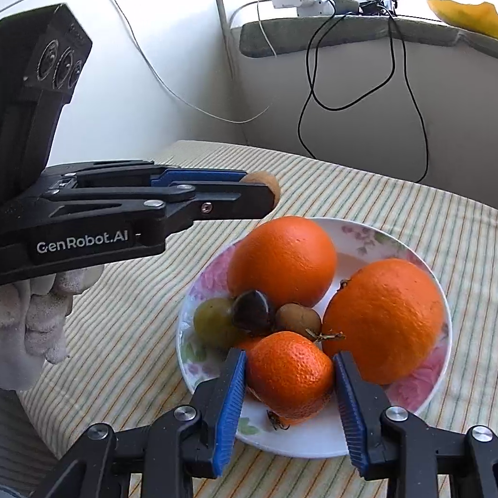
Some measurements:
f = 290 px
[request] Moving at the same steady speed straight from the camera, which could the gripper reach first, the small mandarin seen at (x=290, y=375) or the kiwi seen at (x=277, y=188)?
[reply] the small mandarin
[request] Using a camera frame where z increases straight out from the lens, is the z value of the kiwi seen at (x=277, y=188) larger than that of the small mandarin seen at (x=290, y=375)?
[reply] yes
